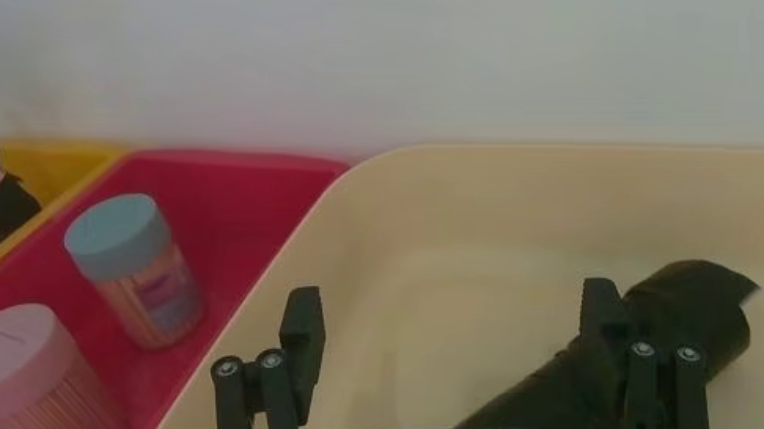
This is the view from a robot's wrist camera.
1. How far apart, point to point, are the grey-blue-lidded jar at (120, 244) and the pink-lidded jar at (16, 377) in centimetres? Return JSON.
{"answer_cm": 8.0}
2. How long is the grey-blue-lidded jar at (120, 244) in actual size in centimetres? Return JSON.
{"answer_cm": 8.9}
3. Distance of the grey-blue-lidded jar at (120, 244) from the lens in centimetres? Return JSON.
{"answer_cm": 31.7}
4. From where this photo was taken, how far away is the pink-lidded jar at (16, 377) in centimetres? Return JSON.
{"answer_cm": 25.5}
